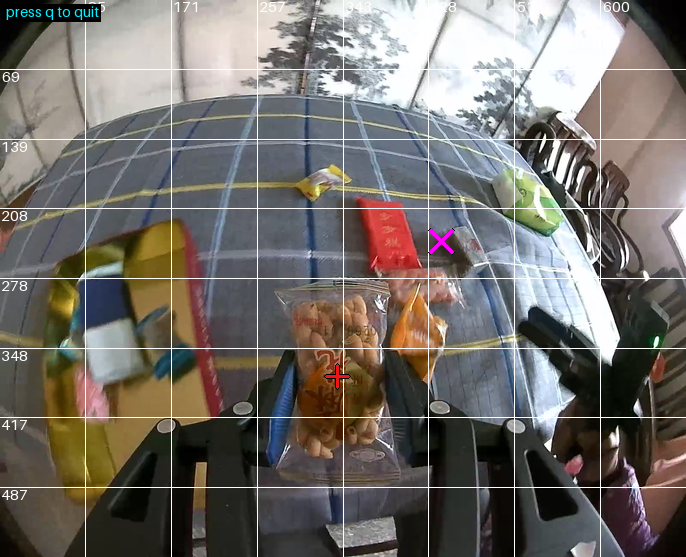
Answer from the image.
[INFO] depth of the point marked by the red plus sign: 103 mm
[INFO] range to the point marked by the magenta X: 318 mm
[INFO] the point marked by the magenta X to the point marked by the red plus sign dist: 270 mm
